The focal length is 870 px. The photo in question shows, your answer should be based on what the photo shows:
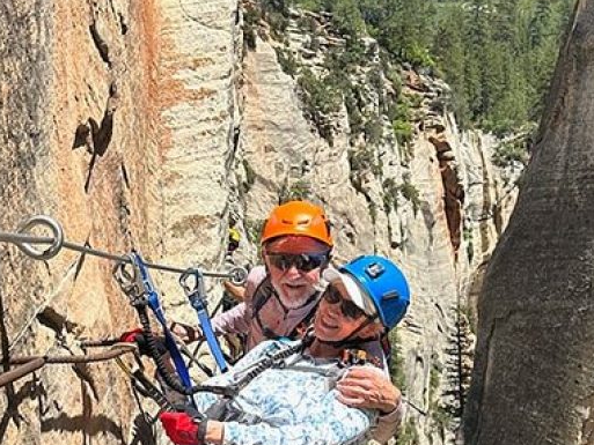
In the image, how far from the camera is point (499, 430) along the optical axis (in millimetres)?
9602

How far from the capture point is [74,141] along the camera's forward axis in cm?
365

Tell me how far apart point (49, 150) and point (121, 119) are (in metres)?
1.35

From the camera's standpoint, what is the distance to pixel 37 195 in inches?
122

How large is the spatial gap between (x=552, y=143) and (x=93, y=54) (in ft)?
22.3

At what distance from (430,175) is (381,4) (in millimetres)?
12683

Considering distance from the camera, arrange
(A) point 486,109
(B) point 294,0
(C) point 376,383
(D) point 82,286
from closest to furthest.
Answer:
1. (C) point 376,383
2. (D) point 82,286
3. (B) point 294,0
4. (A) point 486,109

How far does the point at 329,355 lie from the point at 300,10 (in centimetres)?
2718

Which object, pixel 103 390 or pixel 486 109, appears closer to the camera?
pixel 103 390

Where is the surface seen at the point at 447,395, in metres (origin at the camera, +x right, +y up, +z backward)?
(4.92, -5.68, -28.15)

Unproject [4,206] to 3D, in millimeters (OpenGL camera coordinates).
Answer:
(-942, 52, -2780)

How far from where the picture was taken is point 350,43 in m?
30.1

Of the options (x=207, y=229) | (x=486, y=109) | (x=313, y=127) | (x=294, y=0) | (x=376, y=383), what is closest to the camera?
(x=376, y=383)

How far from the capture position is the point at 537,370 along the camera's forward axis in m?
9.35

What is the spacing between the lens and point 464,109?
3928cm

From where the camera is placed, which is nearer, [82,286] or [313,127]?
[82,286]

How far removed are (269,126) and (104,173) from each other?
18.6m

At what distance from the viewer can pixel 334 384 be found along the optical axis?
273cm

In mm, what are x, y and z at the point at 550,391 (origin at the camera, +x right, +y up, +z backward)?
(2715, -1810, -9231)

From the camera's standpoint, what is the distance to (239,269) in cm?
528

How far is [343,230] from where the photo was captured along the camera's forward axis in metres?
24.5

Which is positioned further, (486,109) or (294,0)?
(486,109)

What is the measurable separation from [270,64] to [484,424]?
15549mm
